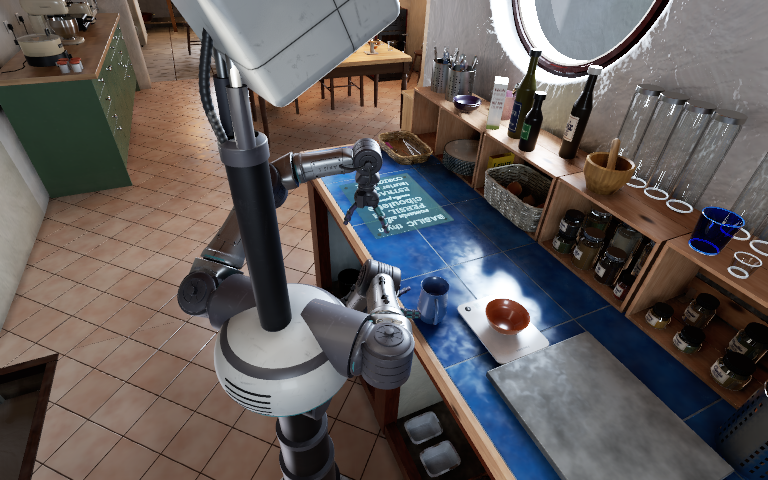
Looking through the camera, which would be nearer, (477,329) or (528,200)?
(477,329)

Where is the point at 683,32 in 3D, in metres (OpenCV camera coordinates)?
(0.829, -0.574, 1.123)

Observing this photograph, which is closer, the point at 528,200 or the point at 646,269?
the point at 646,269

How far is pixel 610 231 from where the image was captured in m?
1.459

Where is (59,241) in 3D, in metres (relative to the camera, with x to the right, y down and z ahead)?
(-2.250, 0.010, 2.814)

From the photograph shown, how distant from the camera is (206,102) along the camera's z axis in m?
0.436

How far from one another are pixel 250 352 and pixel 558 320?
0.899 metres

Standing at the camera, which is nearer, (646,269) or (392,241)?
(646,269)

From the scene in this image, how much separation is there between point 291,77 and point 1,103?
11.728 ft

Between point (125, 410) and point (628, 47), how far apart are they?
99.19 inches

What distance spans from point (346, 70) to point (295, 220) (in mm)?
1786

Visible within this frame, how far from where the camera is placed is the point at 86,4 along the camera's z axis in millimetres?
4147

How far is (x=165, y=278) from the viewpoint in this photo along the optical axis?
2.556 m

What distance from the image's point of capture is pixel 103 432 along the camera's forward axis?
1.775m

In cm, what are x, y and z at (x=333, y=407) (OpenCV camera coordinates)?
(-23.7, 78.6, 190.3)

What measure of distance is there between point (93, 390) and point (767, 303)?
2.514 meters

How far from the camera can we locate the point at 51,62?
296.4 centimetres

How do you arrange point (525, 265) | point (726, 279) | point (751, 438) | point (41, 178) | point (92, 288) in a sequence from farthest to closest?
point (41, 178) → point (92, 288) → point (525, 265) → point (726, 279) → point (751, 438)

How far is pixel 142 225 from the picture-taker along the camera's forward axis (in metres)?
2.994

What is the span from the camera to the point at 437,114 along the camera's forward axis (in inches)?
86.19

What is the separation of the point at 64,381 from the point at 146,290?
637 millimetres

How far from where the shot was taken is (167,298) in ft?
7.940

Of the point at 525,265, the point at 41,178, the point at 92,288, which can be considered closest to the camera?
the point at 525,265
